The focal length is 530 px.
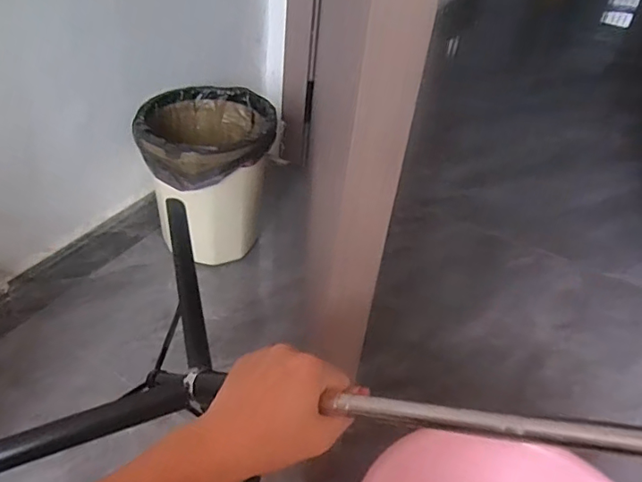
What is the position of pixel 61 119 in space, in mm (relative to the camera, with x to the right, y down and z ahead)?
(-465, -218, 923)

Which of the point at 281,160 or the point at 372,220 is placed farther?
the point at 281,160

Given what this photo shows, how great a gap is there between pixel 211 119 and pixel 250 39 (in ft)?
0.997

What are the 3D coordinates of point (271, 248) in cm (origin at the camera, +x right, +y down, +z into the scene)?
(-15.3, 2.3, 161.1)

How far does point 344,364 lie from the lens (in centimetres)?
57.4

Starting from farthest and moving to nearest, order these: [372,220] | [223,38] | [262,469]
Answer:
[223,38], [372,220], [262,469]

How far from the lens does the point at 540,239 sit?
133.7 centimetres

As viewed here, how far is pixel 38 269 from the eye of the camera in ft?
3.115

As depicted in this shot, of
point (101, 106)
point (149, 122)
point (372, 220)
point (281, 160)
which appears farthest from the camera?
point (281, 160)

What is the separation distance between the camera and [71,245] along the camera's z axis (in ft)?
3.270

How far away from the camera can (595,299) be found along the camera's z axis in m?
1.212

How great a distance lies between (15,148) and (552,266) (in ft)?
3.705

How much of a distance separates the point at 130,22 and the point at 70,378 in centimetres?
67.7

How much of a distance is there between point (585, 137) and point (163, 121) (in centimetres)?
139.5

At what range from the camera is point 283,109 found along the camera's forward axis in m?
1.482

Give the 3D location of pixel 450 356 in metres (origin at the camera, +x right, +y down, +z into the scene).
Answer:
(0.238, 0.217, 1.018)

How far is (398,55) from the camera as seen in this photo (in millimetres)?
395

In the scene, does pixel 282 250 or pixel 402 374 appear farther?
pixel 282 250

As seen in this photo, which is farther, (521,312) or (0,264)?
(521,312)

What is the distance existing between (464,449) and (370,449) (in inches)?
5.09

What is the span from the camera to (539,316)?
1.155 metres

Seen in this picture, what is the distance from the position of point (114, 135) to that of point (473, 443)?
0.835 metres

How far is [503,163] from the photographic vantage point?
63.00 inches
